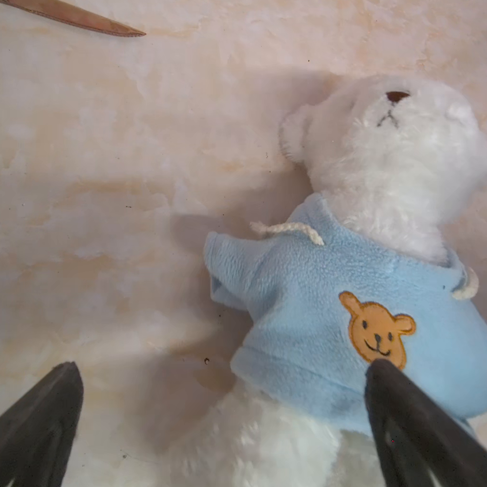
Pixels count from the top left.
Pushing the white fluffy plush teddy bear at (354,287) from its left side in the image, would it travel toward the edge or the middle of the photo?
(A) the edge
(B) the middle
A
Would sliding the sleeve at (233,257) leftward in the image start closing the horizontal gap to the white fluffy plush teddy bear at (354,287)?
(A) yes
(B) no
B
